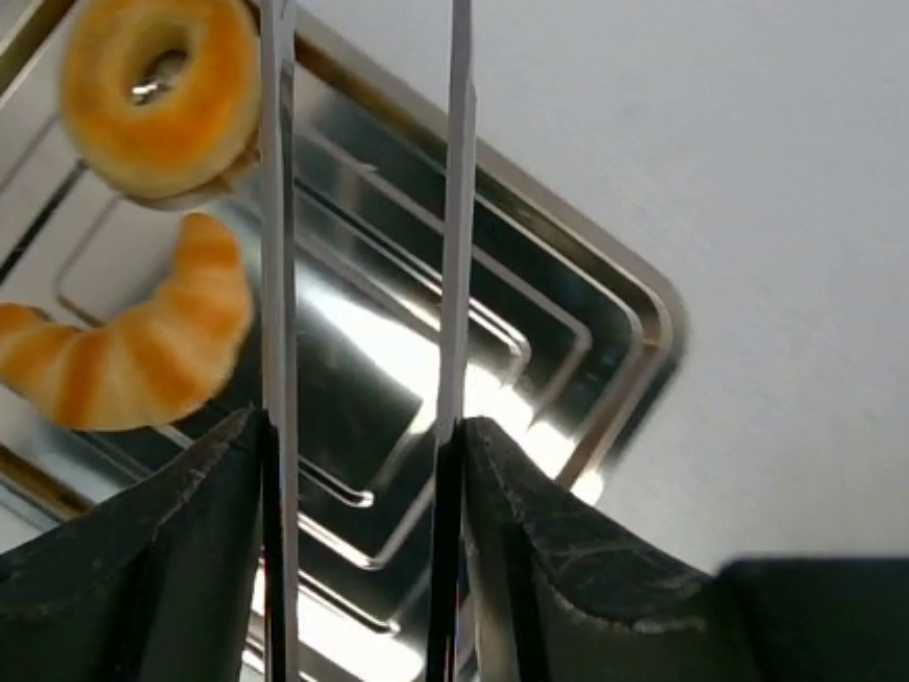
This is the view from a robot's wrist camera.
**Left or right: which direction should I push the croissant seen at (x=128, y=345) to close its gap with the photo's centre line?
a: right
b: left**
a

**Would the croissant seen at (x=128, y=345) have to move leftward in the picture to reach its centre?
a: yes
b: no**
b

